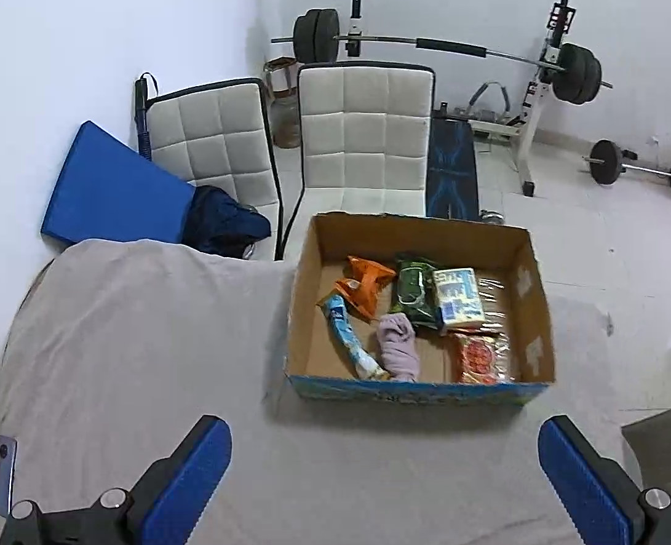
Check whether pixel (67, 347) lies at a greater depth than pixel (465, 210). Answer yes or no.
No.
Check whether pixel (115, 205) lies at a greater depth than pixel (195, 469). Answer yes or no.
Yes.
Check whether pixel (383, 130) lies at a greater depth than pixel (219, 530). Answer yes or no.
Yes.
